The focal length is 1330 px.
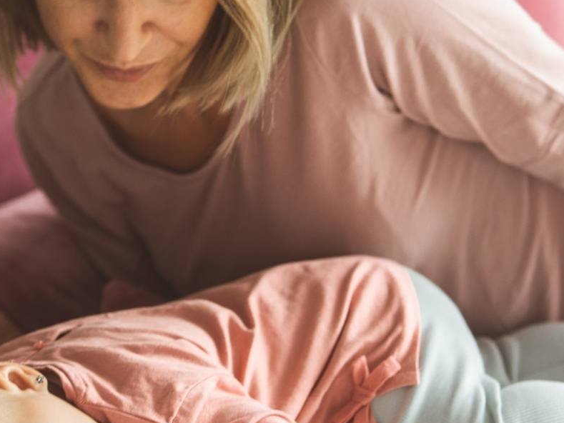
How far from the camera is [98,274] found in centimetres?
175

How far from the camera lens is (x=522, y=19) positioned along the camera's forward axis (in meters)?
1.43

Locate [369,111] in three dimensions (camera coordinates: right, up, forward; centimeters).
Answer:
(9, 11, 145)

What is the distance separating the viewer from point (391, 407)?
50.4 inches

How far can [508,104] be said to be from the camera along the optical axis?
1406 millimetres

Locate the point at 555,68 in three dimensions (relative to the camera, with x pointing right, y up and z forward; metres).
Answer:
(0.29, 0.15, 1.41)

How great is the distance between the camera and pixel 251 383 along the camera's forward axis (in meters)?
1.28

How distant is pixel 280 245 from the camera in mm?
1527

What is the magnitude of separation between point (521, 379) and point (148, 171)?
19.0 inches

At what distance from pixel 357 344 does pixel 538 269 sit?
0.34m

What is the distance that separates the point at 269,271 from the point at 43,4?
365 millimetres

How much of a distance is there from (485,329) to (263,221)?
1.00 feet

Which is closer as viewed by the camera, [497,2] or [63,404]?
[63,404]

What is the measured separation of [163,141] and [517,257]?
1.43 ft

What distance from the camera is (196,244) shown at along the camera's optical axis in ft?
5.17

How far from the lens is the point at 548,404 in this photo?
50.8 inches

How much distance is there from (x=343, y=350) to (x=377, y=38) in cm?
33

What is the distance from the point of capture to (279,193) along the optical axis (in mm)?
1488

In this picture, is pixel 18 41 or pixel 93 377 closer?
pixel 93 377

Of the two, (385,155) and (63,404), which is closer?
(63,404)

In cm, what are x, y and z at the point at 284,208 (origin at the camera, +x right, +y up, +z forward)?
(0, 0, 149)
